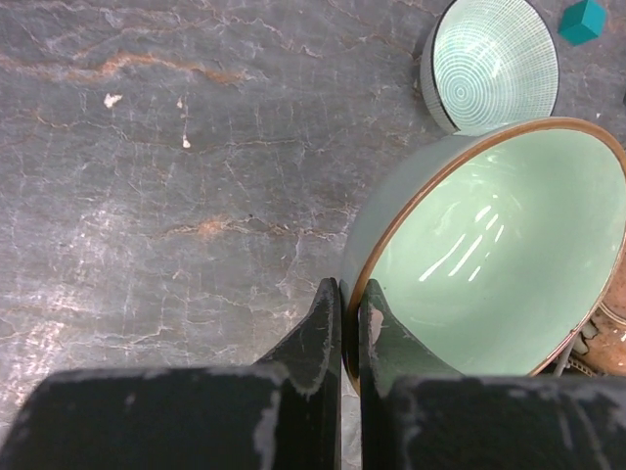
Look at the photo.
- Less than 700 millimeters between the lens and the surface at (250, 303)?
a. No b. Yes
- b.
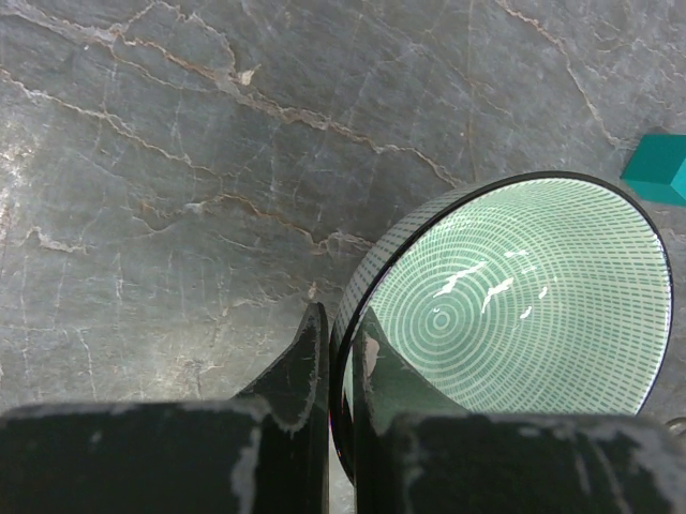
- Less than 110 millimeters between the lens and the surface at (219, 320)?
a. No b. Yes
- a.
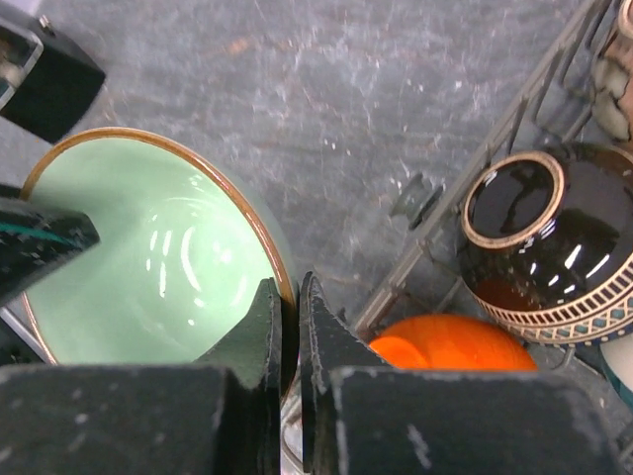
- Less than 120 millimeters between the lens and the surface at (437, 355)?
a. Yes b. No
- b.
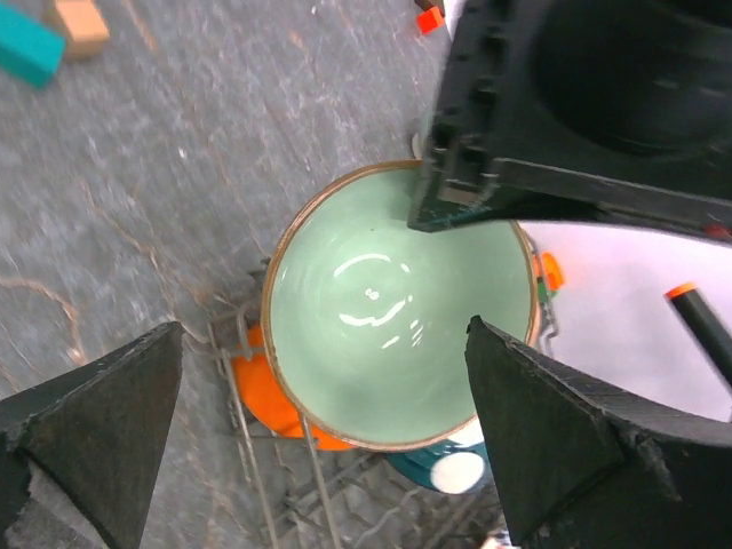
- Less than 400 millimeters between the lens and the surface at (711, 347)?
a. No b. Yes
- a.
